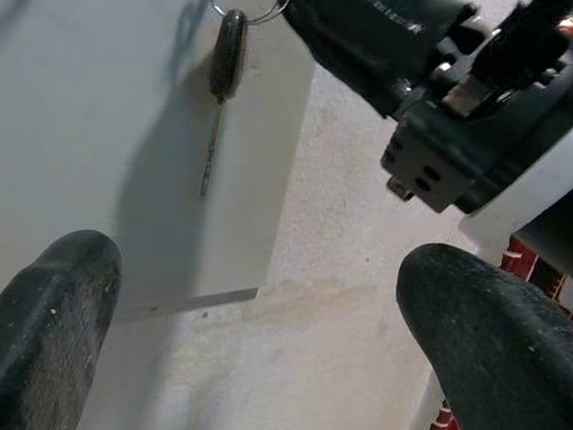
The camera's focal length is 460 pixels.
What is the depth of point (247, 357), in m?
0.31
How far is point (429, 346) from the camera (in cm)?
9.0
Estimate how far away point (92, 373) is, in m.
0.09
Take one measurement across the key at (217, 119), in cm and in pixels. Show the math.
Real size ≈ 8.8 cm
Edges: (205, 196), (236, 10)
Size in the image = sqrt((236 - 205)^2 + (196 - 10)^2) = 189 px
